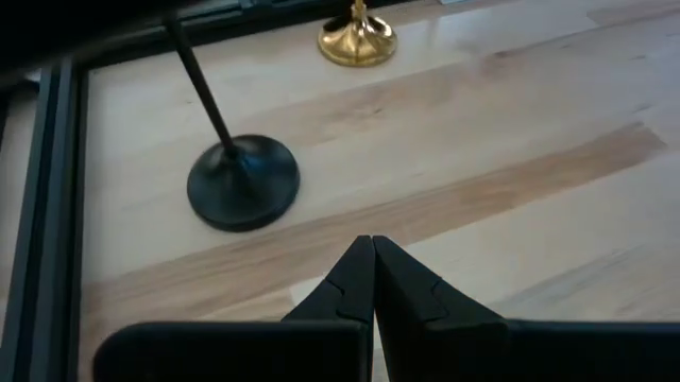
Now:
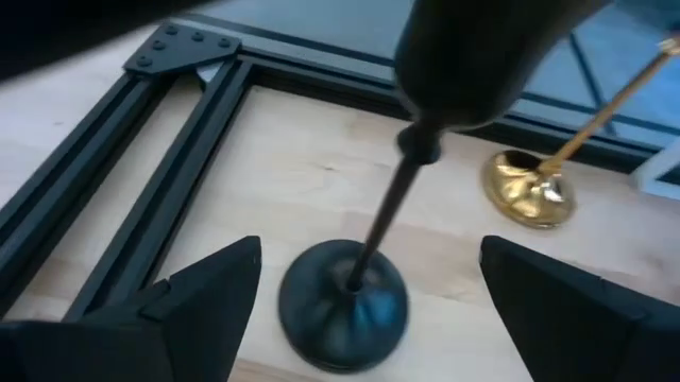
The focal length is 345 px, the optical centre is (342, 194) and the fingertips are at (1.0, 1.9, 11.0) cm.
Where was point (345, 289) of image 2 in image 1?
[227, 159]
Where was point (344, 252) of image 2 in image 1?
[218, 144]
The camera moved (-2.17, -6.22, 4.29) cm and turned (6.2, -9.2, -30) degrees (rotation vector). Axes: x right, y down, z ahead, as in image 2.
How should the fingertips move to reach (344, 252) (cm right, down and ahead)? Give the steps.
Match in image 1: (218, 144)
Lens distortion: small
With the camera's turn undone = (218, 144) rotated by (-6.2, 9.2, 30) degrees = (306, 143)
Disparity in y = 143 - 252 = -109 px
Pixels from centre = 143 - 194 = -51 px
Depth = (focal length * move down - pixels from centre * move ahead) / disparity = (345 * (-6.22) - (-51) * 4.29) / (-109) = (-2145.9 - (-218.79)) / (-109) = -1927.11 / (-109) = 17.7 cm
Right of the camera = (x - centre x) * depth / focal length = (344 - 342) * 17.7 / 345 = 0.1 cm
Down from the camera = (y - centre y) * depth / focal length = (252 - 194) * 17.7 / 345 = 3.0 cm
From the fingertips = (right, down, depth) - fingertips = (0.1, 3.0, 17.7) - (1.0, 1.9, 11.0) = (-0.9, 1.1, 6.7) cm
Between the fingers? no
